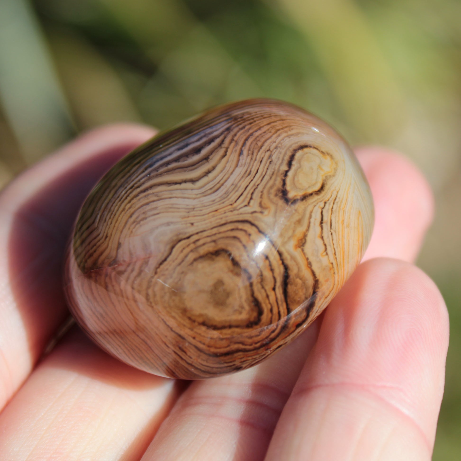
Query: Can the hand, opened 0.021 m, get around the polished agate stone at pixel x=219, y=240? True or false?
Result: false
Query: So how far away from us is the polished agate stone at pixel x=219, y=240 in this picture in metres?
Result: approx. 0.090 m
